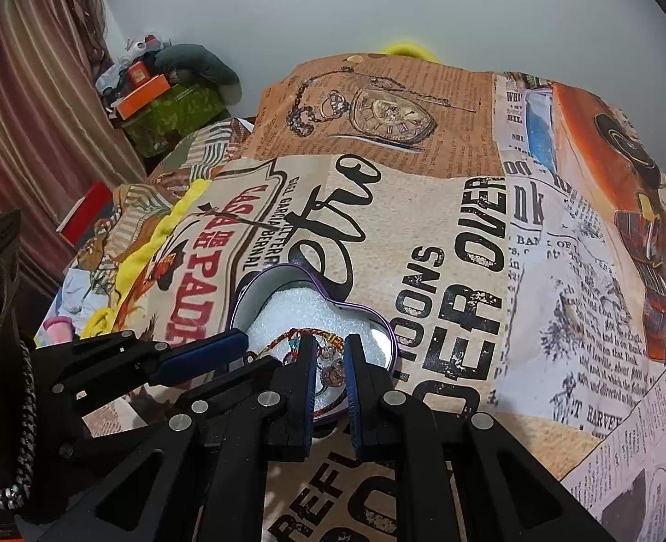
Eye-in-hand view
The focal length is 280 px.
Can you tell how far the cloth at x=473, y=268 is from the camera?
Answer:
roughly 0.183 m
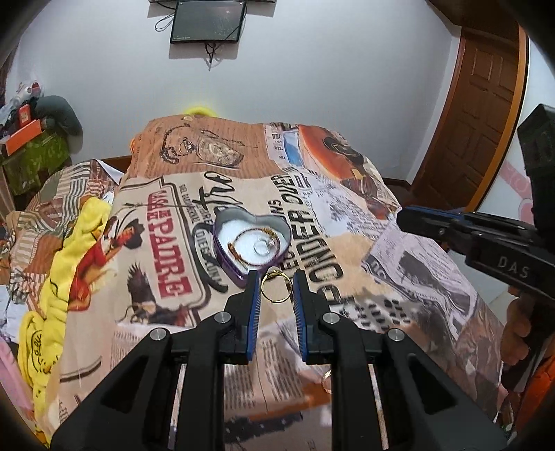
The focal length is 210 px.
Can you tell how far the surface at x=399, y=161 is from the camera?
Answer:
roughly 1.848 m
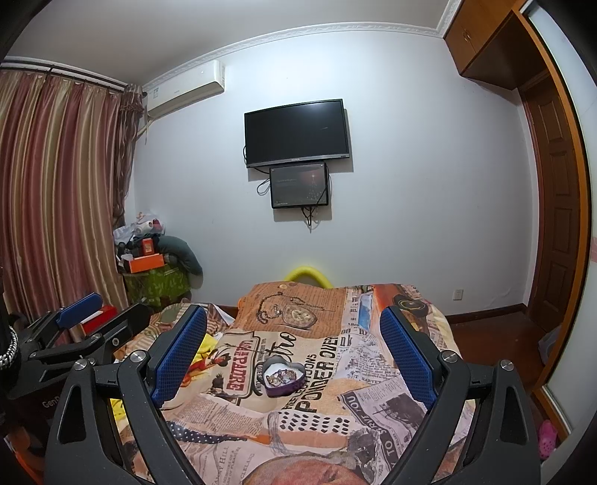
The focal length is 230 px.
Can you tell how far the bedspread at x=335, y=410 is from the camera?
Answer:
roughly 0.342 m
